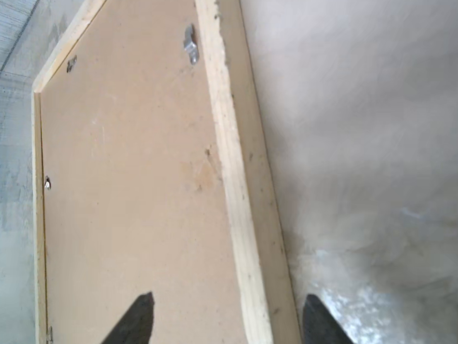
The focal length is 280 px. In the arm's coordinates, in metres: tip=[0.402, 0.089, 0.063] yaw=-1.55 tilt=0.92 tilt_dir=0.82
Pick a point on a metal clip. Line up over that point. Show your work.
Metal clip: at (191, 47)
Where the gripper would land: (279, 287)
Error right in the picture: about -0.059 m
Error up in the picture: about 0.121 m
Picture right, in the arm's axes = (cos(yaw), sin(yaw)) = (cos(-1.55), sin(-1.55)) = (0.021, -1.000)
Picture up, in the arm's axes = (-sin(yaw), cos(yaw)) = (1.000, 0.021)
Move = error right * picture right + error up * picture up = -0.059 * (0.021, -1.000) + 0.121 * (1.000, 0.021) = (0.120, 0.062) m
New position = tip + move = (0.402, 0.089) + (0.120, 0.062) = (0.522, 0.151) m
Length of the move = sqrt(0.120^2 + 0.062^2) = 0.135 m
Lined up before the move (within 0.02 m)? 0.135 >= 0.02, so no
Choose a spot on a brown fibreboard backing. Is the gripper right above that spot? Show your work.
Brown fibreboard backing: at (136, 222)
Where the gripper would land: (279, 287)
Error right in the picture: about -0.126 m
Error up in the picture: about 0.018 m
Picture right, in the arm's axes = (cos(yaw), sin(yaw)) = (cos(-1.55), sin(-1.55)) = (0.021, -1.000)
Picture up, in the arm's axes = (-sin(yaw), cos(yaw)) = (1.000, 0.021)
Move = error right * picture right + error up * picture up = -0.126 * (0.021, -1.000) + 0.018 * (1.000, 0.021) = (0.015, 0.126) m
New position = tip + move = (0.402, 0.089) + (0.015, 0.126) = (0.417, 0.215) m
Length of the move = sqrt(0.015^2 + 0.126^2) = 0.127 m
Lined up (within 0.02 m)? 0.127 >= 0.02, so no
